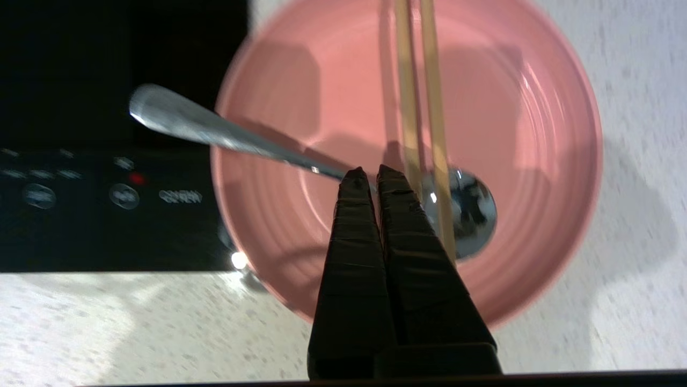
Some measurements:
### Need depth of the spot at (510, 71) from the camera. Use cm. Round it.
The depth is 19 centimetres.

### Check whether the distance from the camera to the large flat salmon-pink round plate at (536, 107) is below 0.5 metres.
yes

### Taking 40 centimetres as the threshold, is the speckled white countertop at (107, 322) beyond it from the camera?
no

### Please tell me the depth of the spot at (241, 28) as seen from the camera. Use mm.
Around 197 millimetres.

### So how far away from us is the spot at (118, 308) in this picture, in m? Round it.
Somewhere near 0.21 metres.

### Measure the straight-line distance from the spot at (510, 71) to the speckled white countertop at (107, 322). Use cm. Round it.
Roughly 28 centimetres.

